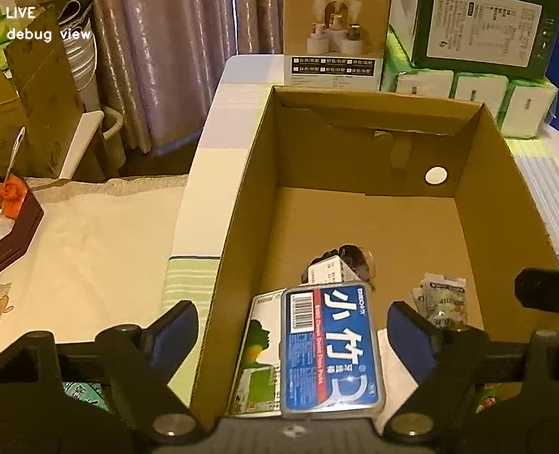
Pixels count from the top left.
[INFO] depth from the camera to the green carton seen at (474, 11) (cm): 39.8
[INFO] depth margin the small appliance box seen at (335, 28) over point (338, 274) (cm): 17.5
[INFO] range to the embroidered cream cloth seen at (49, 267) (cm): 73.8
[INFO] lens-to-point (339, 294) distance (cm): 23.8
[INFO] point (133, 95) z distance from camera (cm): 154.3
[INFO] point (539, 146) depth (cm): 51.2
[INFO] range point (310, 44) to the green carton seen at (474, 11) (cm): 21.3
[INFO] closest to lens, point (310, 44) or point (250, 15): point (310, 44)
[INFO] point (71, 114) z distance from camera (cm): 114.5
